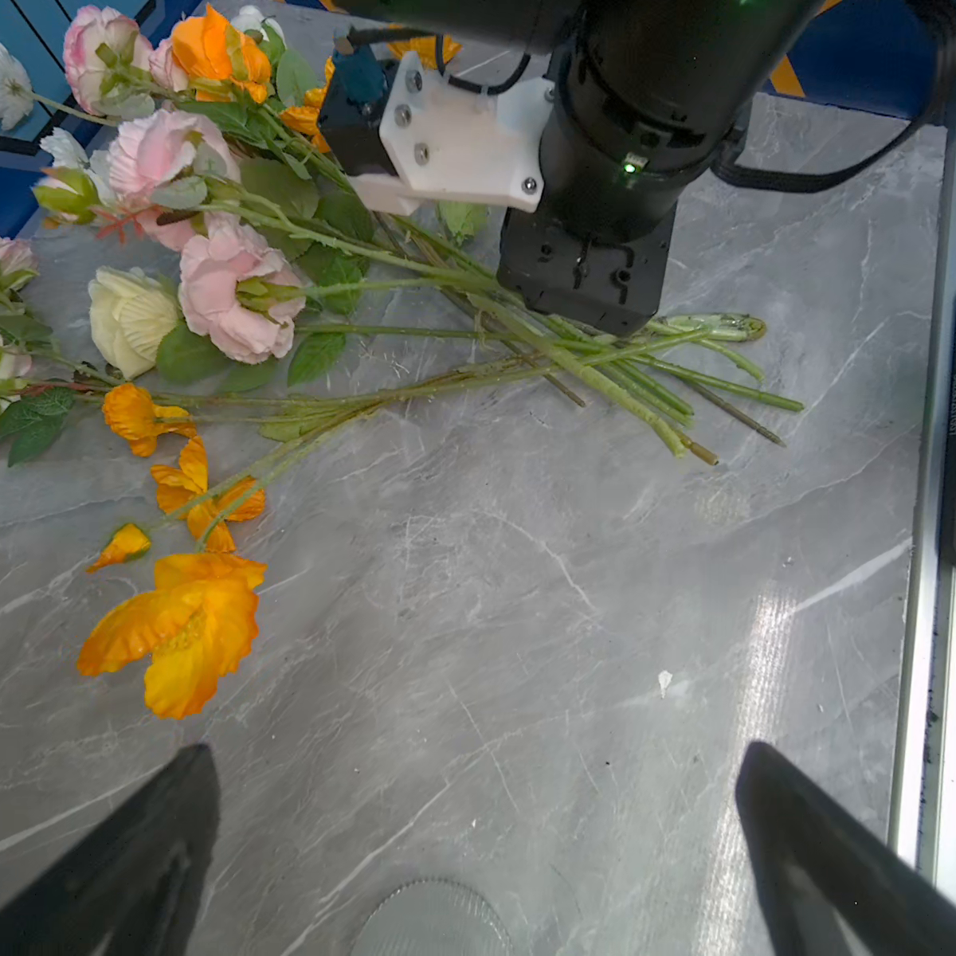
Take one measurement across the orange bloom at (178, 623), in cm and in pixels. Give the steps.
Real size ~ 4.3 cm
Opposite edges: (144, 593), (233, 671)
Size in the image = sqrt((233 - 144)**2 + (671 - 593)**2) = 118 px
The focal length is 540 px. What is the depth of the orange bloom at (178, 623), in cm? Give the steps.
Distance from the camera = focal length * real size / size in the image = 540 * 4.3 / 118 = 19.7 cm
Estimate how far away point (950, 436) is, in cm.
34.4
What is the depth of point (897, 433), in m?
0.349
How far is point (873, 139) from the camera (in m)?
0.436
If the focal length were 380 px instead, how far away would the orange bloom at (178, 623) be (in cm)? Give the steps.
Distance from the camera = focal length * real size / size in the image = 380 * 4.3 / 118 = 13.8 cm
